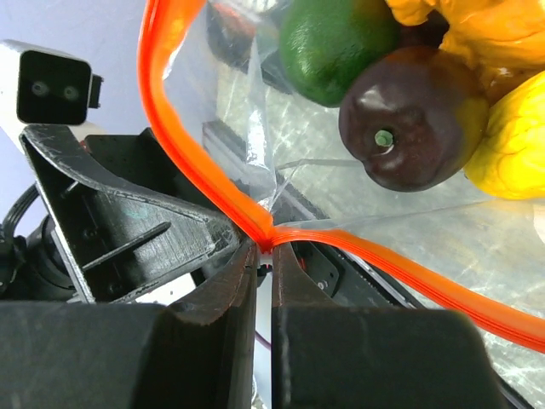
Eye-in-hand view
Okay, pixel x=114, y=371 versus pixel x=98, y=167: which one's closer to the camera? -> Pixel x=114, y=371.
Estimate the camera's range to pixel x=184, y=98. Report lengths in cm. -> 59.5 cm.
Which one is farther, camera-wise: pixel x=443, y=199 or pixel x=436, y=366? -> Pixel x=443, y=199.
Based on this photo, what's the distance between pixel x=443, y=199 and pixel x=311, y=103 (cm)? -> 18.6 cm.
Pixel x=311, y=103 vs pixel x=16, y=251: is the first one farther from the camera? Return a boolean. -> True
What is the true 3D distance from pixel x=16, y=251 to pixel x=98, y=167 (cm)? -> 10.9 cm.
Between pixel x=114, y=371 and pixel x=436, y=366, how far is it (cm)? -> 2.9 cm.
